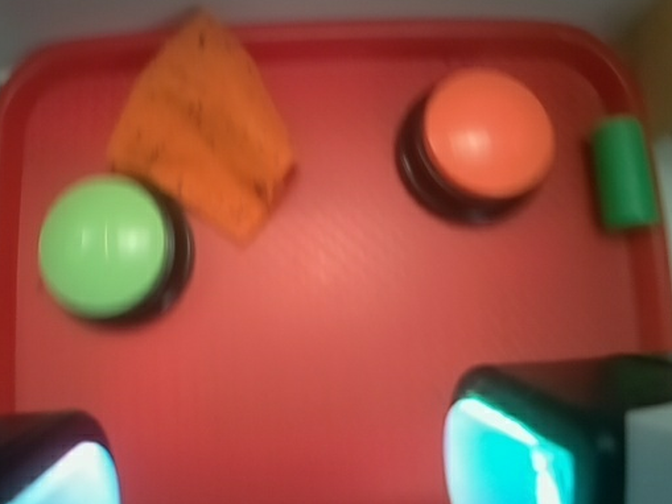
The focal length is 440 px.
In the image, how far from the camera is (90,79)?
27.6 centimetres

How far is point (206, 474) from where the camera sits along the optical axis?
9.34 inches

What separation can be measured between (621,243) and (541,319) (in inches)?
2.95

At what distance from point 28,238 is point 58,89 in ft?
0.34

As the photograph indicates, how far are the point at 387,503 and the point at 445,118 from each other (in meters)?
0.22

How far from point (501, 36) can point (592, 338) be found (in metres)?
0.20

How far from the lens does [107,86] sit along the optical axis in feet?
0.91

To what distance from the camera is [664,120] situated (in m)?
0.28

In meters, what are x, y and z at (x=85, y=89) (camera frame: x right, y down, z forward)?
(-0.167, -0.111, 0.276)

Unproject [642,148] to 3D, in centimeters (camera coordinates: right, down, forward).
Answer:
(18.6, -6.3, 27.4)

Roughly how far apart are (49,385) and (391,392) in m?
0.21

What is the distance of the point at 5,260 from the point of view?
0.24 m

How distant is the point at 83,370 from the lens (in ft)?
0.79

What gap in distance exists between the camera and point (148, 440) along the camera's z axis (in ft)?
0.78

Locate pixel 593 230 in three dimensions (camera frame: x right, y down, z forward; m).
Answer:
(0.165, -0.014, 0.289)

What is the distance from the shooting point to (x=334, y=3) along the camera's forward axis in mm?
273

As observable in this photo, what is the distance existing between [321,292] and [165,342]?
3.90 inches

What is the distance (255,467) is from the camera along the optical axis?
24.1 centimetres
